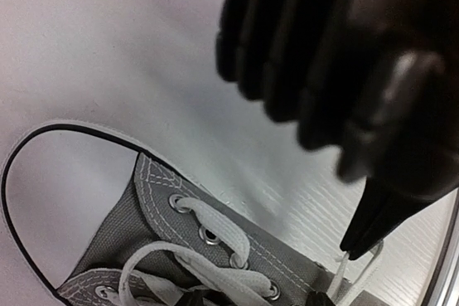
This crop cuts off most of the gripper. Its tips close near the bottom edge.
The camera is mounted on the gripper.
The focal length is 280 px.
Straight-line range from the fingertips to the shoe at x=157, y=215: 5 cm.
